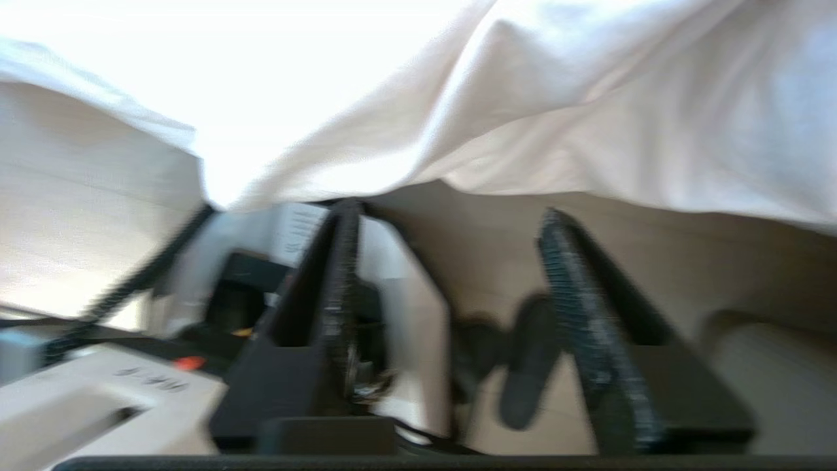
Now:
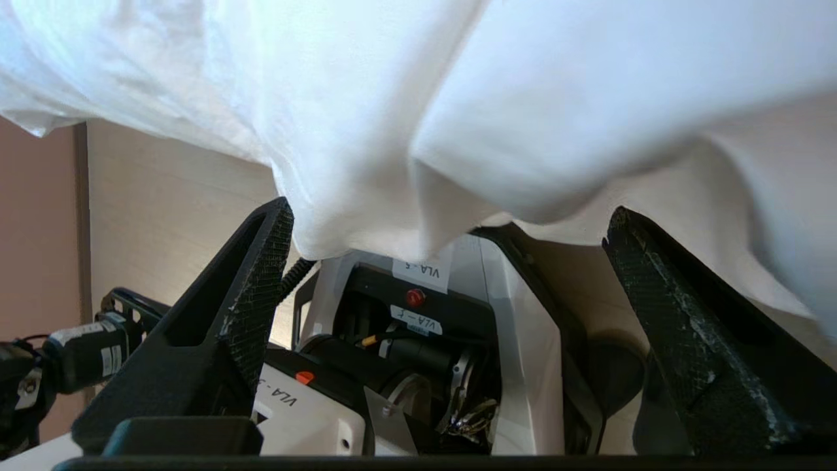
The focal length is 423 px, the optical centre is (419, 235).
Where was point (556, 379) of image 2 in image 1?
[439, 354]
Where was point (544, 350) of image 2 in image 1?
[428, 327]
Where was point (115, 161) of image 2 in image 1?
out of view
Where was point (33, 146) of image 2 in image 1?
out of view
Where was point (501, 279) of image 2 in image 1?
[387, 260]
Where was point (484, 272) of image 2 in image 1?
[370, 254]
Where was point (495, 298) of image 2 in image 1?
[381, 279]
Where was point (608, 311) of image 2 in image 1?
[477, 294]
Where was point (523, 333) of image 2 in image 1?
[409, 312]
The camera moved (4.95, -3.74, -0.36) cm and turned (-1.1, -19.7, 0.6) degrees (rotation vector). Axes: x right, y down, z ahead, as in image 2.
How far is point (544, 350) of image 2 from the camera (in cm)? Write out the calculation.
In image 1: (428, 327)
Lens distortion: small
With the camera's turn undone = (428, 327) rotated by (1.1, 19.7, -0.6) degrees = (581, 324)
Shift in x = 581 - 544 = 37 px
Pixels from centre = 581 - 419 = 162 px
Depth = (focal length * move right - pixels from centre * move ahead) / shift = (423 * 4.95 - 162 * (-0.36)) / 37 = (2093.85 - (-58.32)) / 37 = 2152.17 / 37 = 58.2 cm
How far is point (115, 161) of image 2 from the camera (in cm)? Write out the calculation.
In image 1: out of view, so can't triangulate
Depth by eye: about 151.9 cm
